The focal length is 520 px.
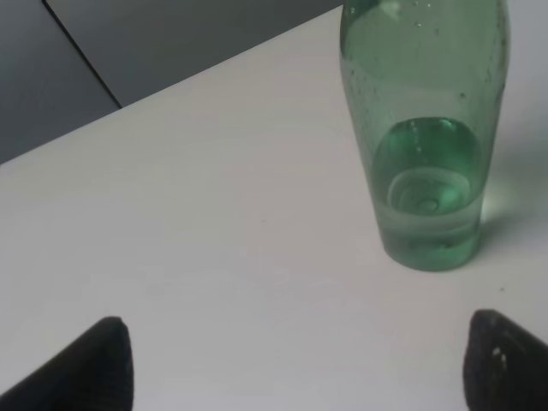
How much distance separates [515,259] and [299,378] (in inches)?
5.53

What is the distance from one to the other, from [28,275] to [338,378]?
236mm

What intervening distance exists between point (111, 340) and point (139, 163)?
323 mm

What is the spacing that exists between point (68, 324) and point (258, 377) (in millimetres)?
138

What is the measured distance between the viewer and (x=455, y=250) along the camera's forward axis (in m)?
0.29

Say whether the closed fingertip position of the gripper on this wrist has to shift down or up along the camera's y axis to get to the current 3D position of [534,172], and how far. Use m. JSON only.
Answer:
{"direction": "up", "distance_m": 0.053}

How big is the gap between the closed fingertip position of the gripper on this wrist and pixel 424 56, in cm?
11.4

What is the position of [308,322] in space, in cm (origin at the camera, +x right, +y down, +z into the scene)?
(1.8, 6.7, 30.8)

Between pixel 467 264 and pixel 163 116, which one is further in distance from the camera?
pixel 163 116

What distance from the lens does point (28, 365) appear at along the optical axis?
1.102 feet

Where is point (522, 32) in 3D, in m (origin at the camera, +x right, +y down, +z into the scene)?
(0.185, -0.133, 0.398)

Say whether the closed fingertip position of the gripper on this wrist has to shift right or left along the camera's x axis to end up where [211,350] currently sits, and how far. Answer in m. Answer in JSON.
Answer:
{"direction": "left", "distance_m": 0.044}

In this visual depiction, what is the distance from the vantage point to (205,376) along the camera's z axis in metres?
0.30

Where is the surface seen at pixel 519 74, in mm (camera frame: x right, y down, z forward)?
(173, -97, 378)

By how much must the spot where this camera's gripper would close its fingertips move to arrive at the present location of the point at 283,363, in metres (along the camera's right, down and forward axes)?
(0.000, 0.058, 0.174)

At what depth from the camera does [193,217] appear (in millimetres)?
372

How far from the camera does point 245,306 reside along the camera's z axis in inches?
12.73

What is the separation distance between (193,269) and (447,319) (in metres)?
0.16

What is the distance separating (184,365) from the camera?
0.31 meters

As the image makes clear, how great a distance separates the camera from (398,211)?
261 mm

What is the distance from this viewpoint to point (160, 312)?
33.5 cm

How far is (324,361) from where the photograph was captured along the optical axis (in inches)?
11.53

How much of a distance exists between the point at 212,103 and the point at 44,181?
151 mm
